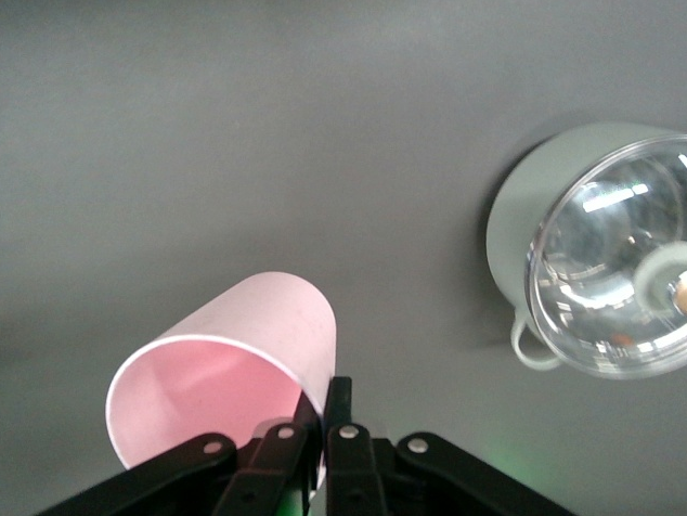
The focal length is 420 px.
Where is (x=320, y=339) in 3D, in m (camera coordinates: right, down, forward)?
(-0.009, 0.030, 0.156)

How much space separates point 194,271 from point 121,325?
130 mm

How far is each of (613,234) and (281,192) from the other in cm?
40.5

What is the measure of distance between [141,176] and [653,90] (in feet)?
1.96

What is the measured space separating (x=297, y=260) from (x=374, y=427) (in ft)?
0.95

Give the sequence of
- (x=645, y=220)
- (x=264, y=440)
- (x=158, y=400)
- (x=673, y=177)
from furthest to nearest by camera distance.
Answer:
(x=645, y=220), (x=673, y=177), (x=158, y=400), (x=264, y=440)

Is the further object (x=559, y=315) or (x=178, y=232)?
(x=178, y=232)

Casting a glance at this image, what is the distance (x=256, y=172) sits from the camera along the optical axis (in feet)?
1.61

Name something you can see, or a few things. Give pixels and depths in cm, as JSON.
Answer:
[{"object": "cup", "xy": [231, 372], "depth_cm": 19.0}, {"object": "pot", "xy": [597, 253], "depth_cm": 51.4}]

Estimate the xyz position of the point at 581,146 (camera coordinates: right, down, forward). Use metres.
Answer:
(0.238, -0.111, 0.415)

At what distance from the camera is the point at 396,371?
59.6 cm

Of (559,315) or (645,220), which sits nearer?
(559,315)

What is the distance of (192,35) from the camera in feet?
1.44

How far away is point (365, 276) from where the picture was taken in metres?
0.54

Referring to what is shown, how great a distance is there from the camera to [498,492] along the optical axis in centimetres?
9.0

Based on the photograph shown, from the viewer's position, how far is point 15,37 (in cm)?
43.6

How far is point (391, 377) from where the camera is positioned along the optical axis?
0.60 meters

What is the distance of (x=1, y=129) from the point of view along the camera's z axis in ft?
1.53
